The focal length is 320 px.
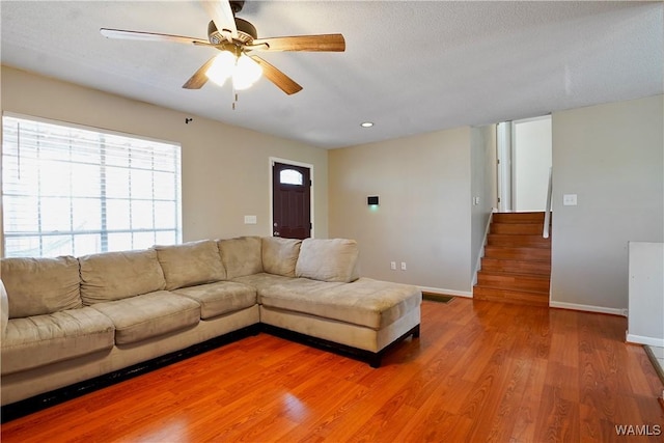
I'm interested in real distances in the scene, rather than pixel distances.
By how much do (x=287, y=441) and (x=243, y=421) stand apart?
32cm

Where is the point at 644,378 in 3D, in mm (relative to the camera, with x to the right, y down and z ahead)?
(2158, 1081, 2188)

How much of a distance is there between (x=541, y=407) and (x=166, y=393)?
234 cm

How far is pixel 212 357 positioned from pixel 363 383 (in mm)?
1292

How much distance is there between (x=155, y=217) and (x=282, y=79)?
7.68 feet

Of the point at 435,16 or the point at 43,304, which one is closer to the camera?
the point at 435,16

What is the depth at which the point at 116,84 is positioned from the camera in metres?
2.90

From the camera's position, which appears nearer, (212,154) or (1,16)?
(1,16)

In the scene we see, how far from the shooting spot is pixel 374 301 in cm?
249

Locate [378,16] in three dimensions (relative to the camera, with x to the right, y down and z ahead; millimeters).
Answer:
(280, -1247, 1925)

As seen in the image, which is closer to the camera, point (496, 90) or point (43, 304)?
point (43, 304)

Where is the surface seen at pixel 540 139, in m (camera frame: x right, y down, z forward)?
(4.09, -1.61, 6.24)

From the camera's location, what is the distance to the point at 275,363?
2.51 metres

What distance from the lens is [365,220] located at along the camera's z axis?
541 centimetres

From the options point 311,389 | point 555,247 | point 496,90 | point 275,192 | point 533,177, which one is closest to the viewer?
point 311,389

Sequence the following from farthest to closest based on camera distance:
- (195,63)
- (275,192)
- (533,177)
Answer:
(533,177) → (275,192) → (195,63)

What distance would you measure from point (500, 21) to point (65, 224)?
3.81 m

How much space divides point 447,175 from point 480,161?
2.34 feet

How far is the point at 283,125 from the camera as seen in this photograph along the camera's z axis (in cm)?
423

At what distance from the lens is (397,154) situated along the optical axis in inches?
197

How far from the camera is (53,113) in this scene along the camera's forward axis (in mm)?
2793

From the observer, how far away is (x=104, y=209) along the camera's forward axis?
3139 mm

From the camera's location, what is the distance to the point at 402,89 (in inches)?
120
